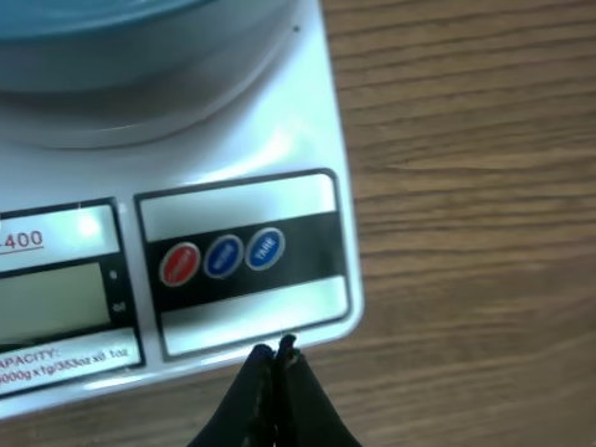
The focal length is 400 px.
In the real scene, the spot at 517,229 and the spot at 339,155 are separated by 9.9 cm, point to point.
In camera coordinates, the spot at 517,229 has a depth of 18.7 cm.
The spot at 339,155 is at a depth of 14.3 cm.
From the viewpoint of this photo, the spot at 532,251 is 18.8 cm away.
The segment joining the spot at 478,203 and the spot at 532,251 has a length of 3.5 cm.
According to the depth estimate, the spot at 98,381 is 12.5 cm from the camera.
